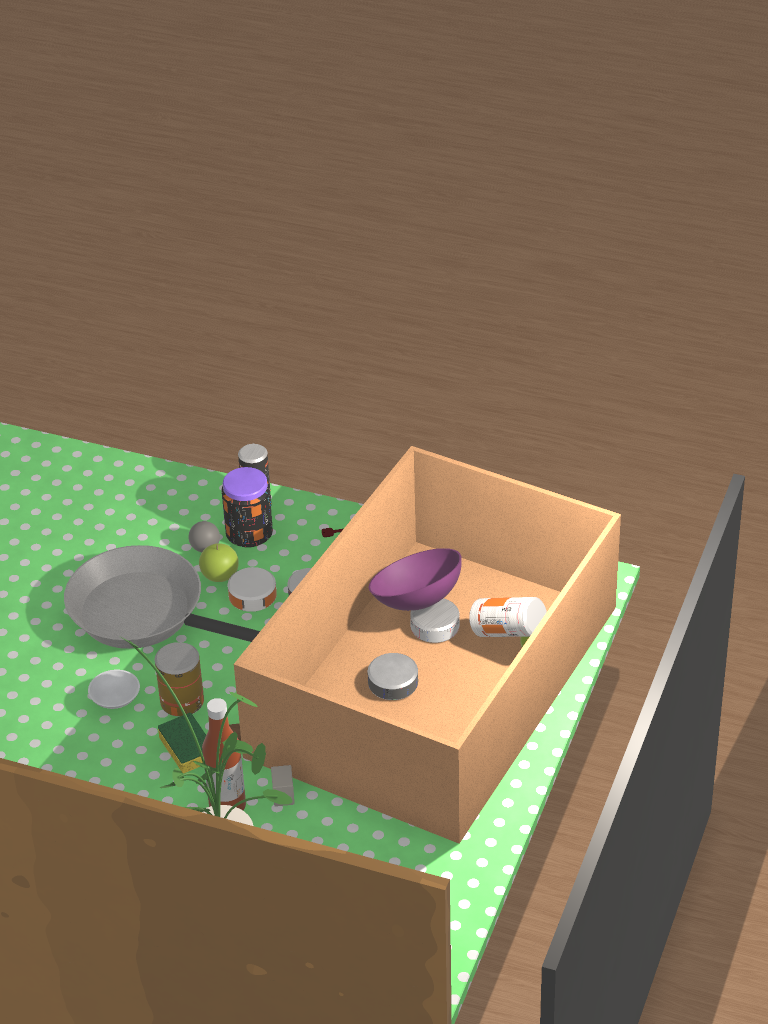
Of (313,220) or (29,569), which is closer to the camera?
(29,569)

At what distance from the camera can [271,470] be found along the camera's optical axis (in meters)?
5.292

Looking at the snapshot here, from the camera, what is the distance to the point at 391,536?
13.355 feet

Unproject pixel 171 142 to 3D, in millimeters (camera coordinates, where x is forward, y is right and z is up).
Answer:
(6332, -582, 1011)

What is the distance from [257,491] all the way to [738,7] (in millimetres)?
3299

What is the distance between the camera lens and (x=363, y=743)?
3.622 metres

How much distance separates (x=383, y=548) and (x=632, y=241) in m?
2.117

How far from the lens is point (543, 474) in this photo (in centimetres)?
525.6

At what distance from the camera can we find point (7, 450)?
441.4 centimetres

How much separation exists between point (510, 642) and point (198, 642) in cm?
54.0

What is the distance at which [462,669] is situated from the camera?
394.2 cm

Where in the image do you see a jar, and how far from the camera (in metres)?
(247, 507), 4.119 metres

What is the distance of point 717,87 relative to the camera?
6467mm

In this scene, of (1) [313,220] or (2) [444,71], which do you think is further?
(2) [444,71]

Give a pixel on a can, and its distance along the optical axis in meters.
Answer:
[252,589], 4.058 meters

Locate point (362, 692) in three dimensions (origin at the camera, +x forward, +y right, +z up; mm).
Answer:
(3908, -36, -305)

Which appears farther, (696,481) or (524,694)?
(696,481)

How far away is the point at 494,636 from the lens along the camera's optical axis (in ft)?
12.896

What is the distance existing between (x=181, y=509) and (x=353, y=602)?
44.8 centimetres
